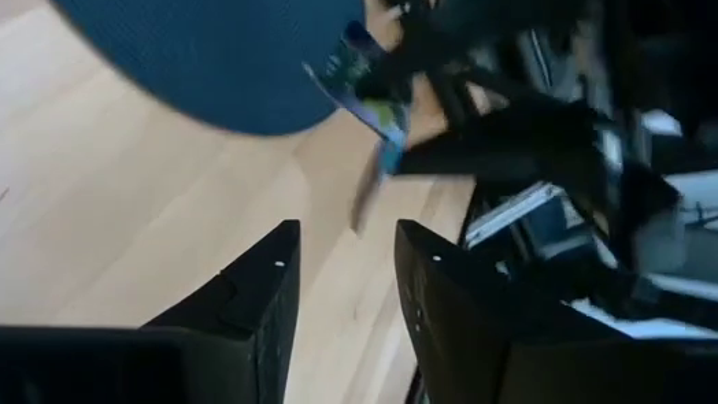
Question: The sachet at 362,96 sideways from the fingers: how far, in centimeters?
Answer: Right by 1.6cm

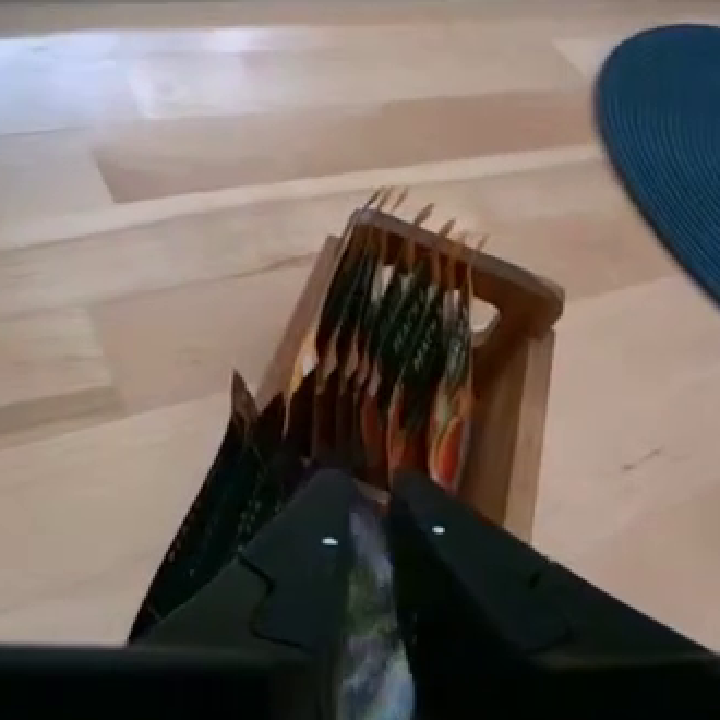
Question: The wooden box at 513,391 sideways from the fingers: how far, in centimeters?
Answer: Right by 6.0cm

